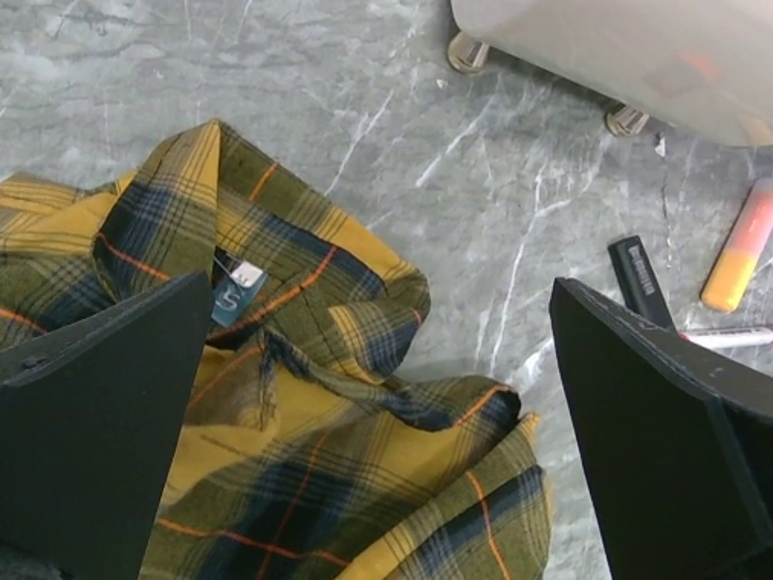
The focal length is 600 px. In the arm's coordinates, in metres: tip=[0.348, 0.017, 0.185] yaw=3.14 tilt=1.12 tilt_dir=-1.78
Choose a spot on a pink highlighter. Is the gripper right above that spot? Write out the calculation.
Pink highlighter: at (735, 266)
Where the gripper would land: (294, 305)
Gap right in the image ≈ 0.325 m
Gap up in the image ≈ 0.040 m
Image right, in the arm's axes = (cos(yaw), sin(yaw)) = (cos(3.14), sin(3.14)) = (-1.000, 0.002)
Image up, in the arm's axes = (-sin(yaw), cos(yaw)) = (-0.002, -1.000)
Move = gap right · image right + gap up · image up = 0.325 · (-1.000, 0.002) + 0.040 · (-0.002, -1.000) = (-0.325, -0.039) m
Goal = tip + move = (0.348, 0.017) + (-0.325, -0.039) = (0.023, -0.022) m
Length of the move = √((-0.325)² + (-0.039)²) = 0.327 m
Lined up (within 0.02 m)? 0.327 ≥ 0.02, so no
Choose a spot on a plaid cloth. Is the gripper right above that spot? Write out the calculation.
Plaid cloth: at (321, 466)
Where the gripper would land: (294, 305)
Gap right in the image ≈ 0.030 m
Gap up in the image ≈ -0.074 m
Image right, in the arm's axes = (cos(yaw), sin(yaw)) = (cos(3.14), sin(3.14)) = (-1.000, 0.002)
Image up, in the arm's axes = (-sin(yaw), cos(yaw)) = (-0.002, -1.000)
Move = gap right · image right + gap up · image up = 0.030 · (-1.000, 0.002) + (-0.074) · (-0.002, -1.000) = (-0.030, 0.074) m
Goal = tip + move = (0.348, 0.017) + (-0.030, 0.074) = (0.318, 0.091) m
Length of the move = √((-0.030)² + 0.074²) = 0.080 m
Lined up (within 0.02 m)? 0.080 ≥ 0.02, so no
